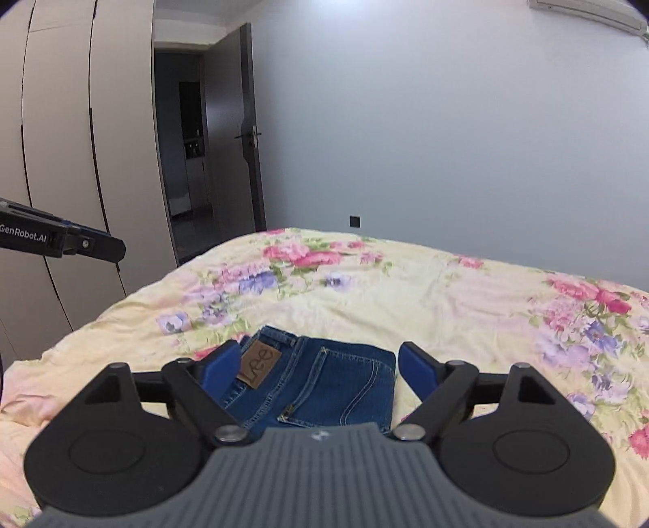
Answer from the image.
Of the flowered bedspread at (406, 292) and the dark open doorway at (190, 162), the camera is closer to the flowered bedspread.
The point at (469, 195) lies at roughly 1.66 m from the camera.
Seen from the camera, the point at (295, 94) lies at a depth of 2.05 m.
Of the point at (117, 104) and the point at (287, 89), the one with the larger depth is the point at (287, 89).
